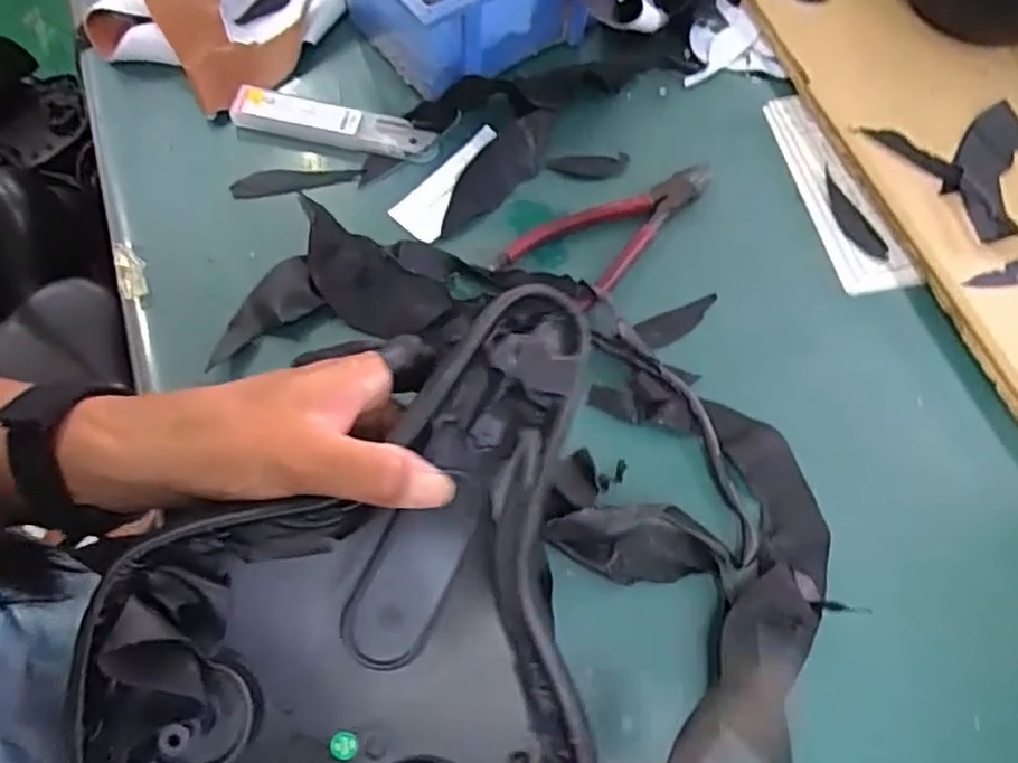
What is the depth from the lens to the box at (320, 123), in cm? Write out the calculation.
Opposite edges: (232, 104), (435, 147)
Real size parallel to the image plane: about 12.9 cm
Apparent size = sqrt((435 - 232)^2 + (147 - 104)^2) = 208 px
Focal length: about 730 px
Depth = focal length * real size / apparent size = 730 * 12.9 / 208 = 45.3 cm
